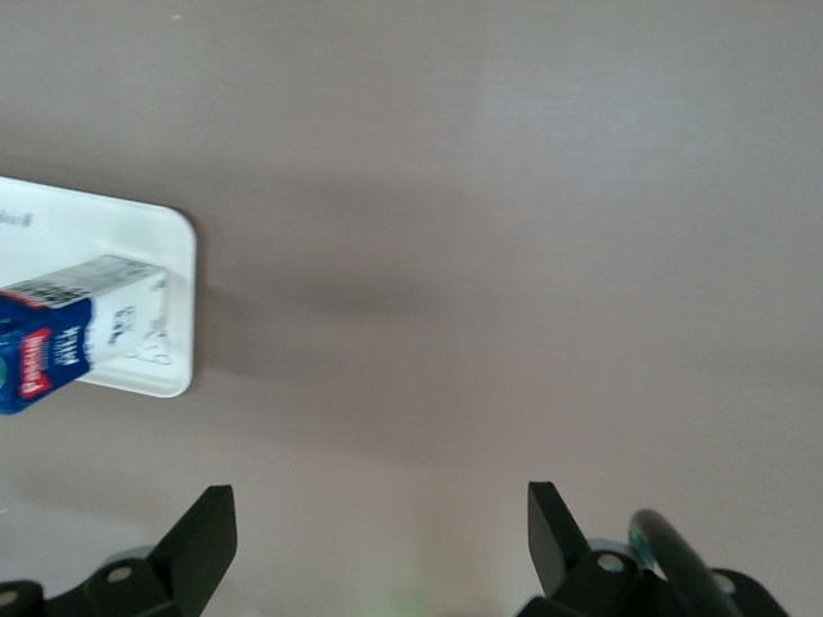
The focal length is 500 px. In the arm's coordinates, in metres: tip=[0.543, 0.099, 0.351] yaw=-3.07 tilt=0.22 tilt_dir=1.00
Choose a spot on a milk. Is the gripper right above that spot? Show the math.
Milk: pixel (72, 346)
Where the gripper would land: (447, 268)
Gap right in the image ≈ -0.308 m
Gap up in the image ≈ -0.043 m
Image right, in the arm's axes = (cos(yaw), sin(yaw)) = (cos(-3.07), sin(-3.07)) = (-0.997, -0.072)
Image up, in the arm's axes = (-sin(yaw), cos(yaw)) = (0.072, -0.997)
Move = gap right · image right + gap up · image up = -0.308 · (-0.997, -0.072) + (-0.043) · (0.072, -0.997) = (0.304, 0.065) m
New position = tip + move = (0.543, 0.099) + (0.304, 0.065) = (0.847, 0.164) m
Distance to move = √(0.304² + 0.065²) = 0.311 m
Lined up (within 0.02 m)? 0.311 ≥ 0.02, so no
